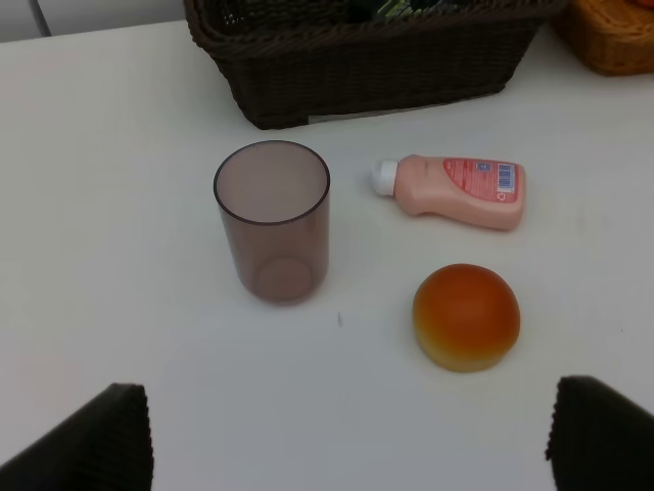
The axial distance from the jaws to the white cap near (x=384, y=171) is 35.3 cm.
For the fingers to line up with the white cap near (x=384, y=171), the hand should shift 3.8 cm to the right.
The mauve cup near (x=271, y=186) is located 27.9 cm from the end effector's fingertips.
